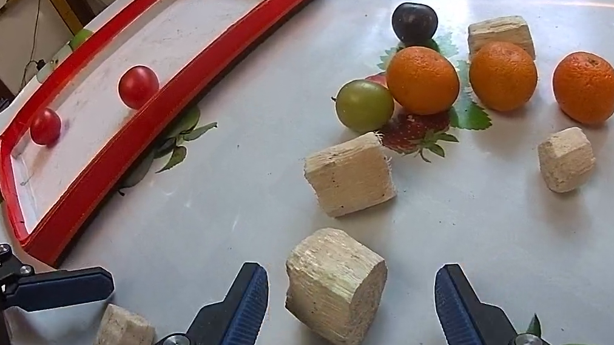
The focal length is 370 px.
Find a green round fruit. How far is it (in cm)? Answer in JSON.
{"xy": [365, 104], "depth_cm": 17.2}
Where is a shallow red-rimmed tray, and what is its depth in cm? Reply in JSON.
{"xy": [242, 37], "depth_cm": 23.5}
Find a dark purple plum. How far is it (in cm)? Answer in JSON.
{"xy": [414, 22], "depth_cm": 20.4}
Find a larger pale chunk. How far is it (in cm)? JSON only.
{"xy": [335, 293], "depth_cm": 10.9}
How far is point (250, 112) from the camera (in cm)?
21.5
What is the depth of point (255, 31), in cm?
24.2
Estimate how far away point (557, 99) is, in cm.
16.4
